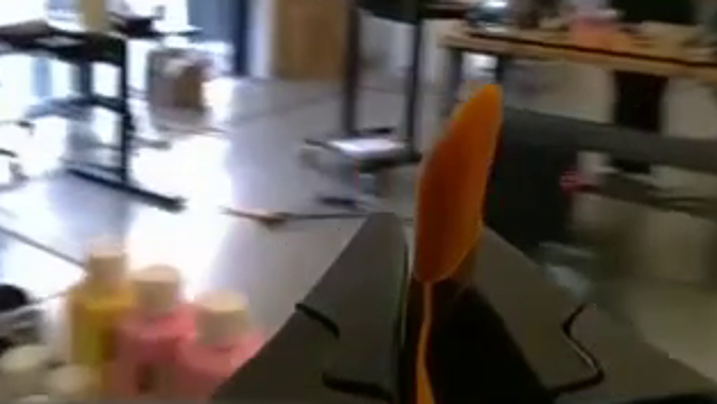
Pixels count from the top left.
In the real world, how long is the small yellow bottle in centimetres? about 7.4 cm
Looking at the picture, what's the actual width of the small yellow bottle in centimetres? about 3.6 cm
